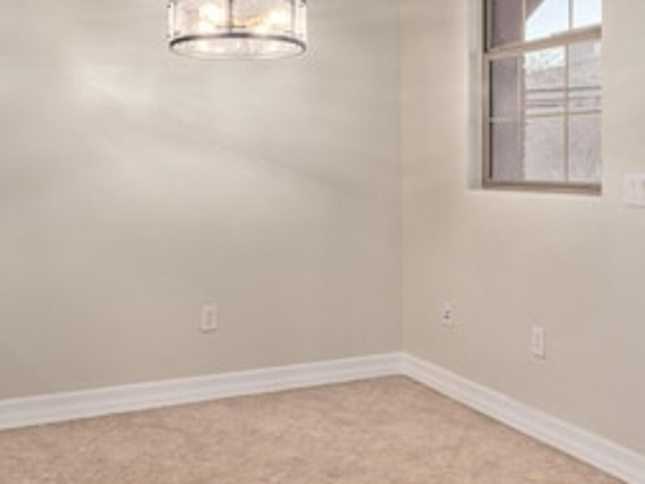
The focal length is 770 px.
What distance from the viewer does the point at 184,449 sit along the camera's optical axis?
3480 millimetres

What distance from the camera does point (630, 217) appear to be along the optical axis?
306 cm

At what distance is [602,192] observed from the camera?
3.21 meters

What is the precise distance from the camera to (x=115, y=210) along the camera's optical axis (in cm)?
389

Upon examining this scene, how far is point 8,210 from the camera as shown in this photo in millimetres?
3662

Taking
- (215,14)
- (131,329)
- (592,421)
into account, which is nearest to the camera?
(215,14)

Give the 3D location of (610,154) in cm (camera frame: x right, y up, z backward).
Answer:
(119, 37, -314)

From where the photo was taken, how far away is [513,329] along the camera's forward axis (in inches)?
148

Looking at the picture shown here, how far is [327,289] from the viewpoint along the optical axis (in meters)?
4.48

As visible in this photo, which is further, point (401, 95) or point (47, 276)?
point (401, 95)

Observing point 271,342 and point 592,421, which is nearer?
point 592,421

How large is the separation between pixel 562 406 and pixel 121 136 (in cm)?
246

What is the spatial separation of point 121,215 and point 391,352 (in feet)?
5.98

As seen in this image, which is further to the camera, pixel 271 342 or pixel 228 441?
pixel 271 342

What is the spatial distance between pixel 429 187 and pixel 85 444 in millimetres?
2231

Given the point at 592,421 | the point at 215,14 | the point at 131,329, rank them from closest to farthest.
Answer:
the point at 215,14 < the point at 592,421 < the point at 131,329

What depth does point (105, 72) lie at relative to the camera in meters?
3.80

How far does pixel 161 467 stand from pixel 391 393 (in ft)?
4.79

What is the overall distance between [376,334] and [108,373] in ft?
5.13

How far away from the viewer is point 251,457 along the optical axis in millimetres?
3391

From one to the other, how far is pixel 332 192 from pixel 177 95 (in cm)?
106

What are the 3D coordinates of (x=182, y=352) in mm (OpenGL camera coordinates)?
(-741, -569, -4127)

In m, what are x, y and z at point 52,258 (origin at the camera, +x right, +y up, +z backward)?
(-1.32, -0.07, -3.78)
